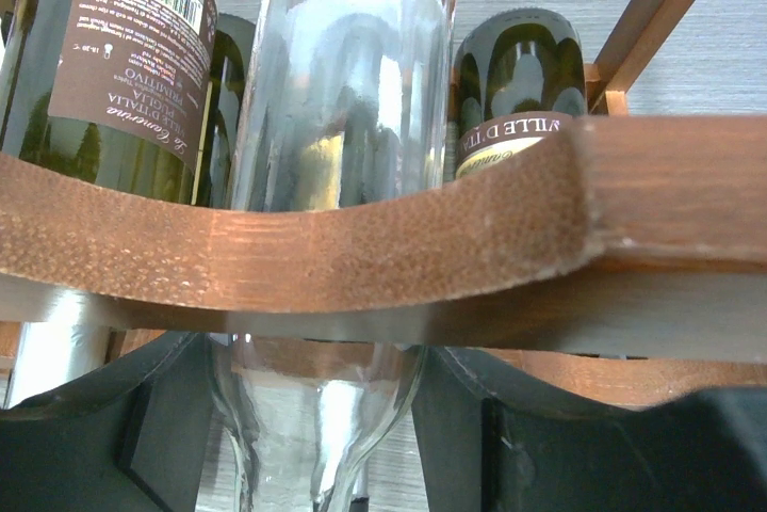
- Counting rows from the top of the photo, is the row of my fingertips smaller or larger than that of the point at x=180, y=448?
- smaller
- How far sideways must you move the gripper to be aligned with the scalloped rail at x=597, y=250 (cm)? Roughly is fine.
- right by 3 centimeters
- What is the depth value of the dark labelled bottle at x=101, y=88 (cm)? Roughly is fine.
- 16 centimeters
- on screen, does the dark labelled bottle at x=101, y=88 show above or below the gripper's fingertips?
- above
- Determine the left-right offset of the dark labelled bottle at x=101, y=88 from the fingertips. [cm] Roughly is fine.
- left by 7 centimeters
